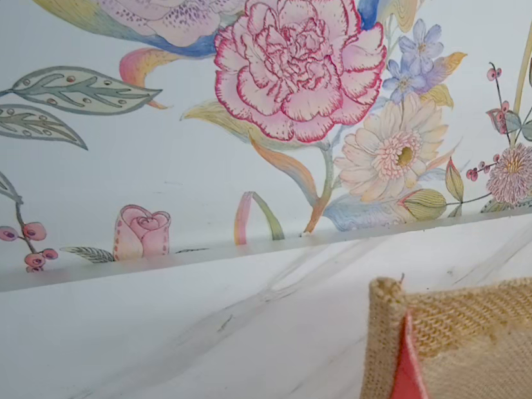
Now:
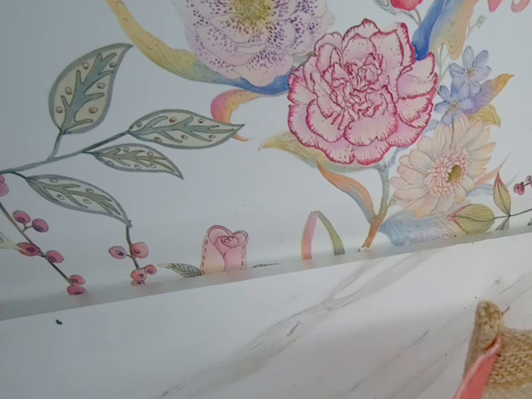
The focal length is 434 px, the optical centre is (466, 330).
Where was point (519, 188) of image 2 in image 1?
[472, 174]
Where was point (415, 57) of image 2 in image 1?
[361, 26]
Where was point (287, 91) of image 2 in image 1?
[213, 55]
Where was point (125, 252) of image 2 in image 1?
[15, 233]
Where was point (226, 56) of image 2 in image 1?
[137, 7]
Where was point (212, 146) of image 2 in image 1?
[123, 113]
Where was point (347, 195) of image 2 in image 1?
[286, 175]
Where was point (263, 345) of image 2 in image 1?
[189, 342]
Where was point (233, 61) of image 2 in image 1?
[146, 14]
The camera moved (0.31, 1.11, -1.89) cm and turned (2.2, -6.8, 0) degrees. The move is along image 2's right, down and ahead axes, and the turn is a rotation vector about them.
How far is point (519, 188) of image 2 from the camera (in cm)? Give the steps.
In image 1: (472, 174)
Lens distortion: small, but non-square pixels can throw off triangulation
Depth by eye ≈ 60.5 cm
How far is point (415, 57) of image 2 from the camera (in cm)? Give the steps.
In image 1: (361, 26)
Lens distortion: small, but non-square pixels can throw off triangulation
Depth by eye ≈ 44.1 cm
